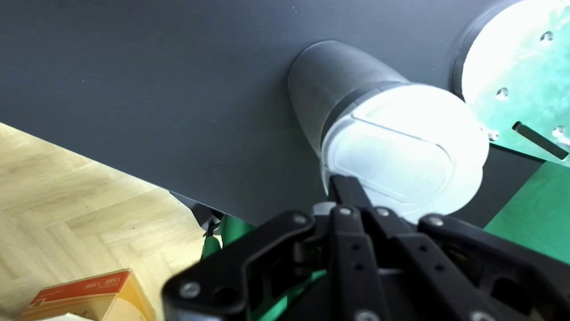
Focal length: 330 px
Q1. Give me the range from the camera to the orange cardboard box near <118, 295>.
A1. 129.3 centimeters

